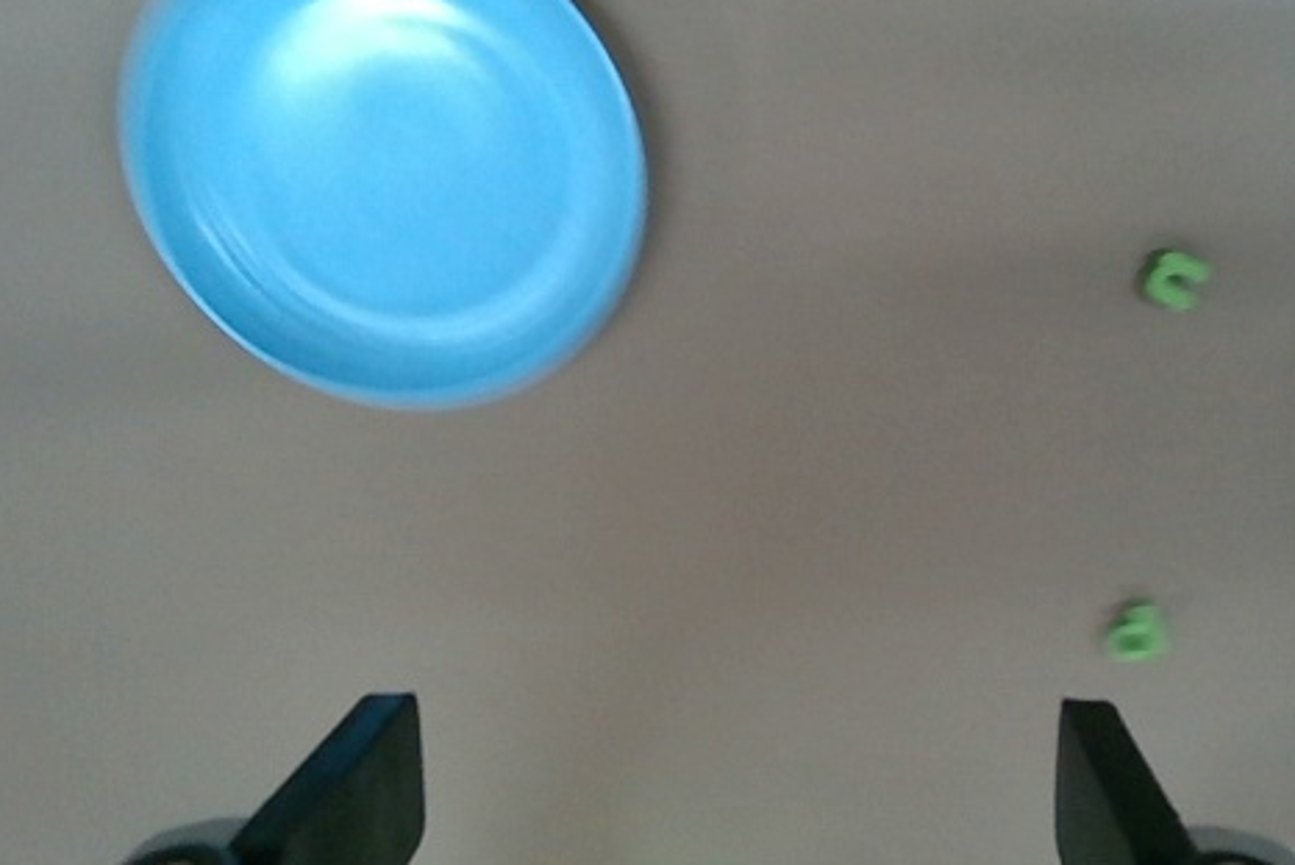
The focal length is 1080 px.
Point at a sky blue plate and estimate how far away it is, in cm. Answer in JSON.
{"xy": [382, 137], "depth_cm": 44.0}
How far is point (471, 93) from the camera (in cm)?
43.7
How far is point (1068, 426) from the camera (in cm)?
52.0
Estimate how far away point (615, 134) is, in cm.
43.5
